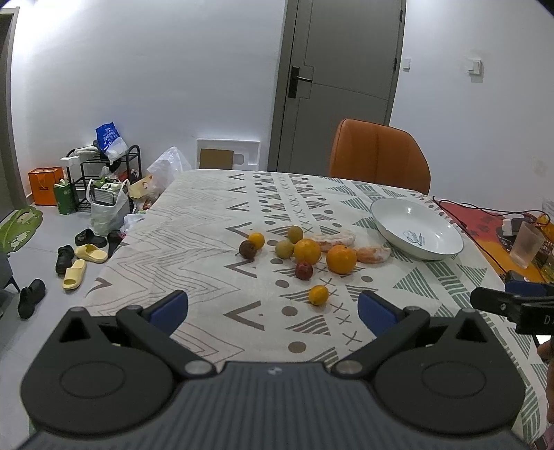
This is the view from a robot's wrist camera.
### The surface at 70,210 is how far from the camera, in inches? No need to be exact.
Roughly 65 inches.

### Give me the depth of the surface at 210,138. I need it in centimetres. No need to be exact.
Roughly 173 centimetres.

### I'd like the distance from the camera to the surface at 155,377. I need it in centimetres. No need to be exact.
Roughly 5 centimetres.

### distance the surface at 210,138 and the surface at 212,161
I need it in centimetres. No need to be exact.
Roughly 16 centimetres.

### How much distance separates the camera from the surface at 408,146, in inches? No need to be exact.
Roughly 37 inches.

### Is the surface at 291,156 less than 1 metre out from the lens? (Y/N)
N.

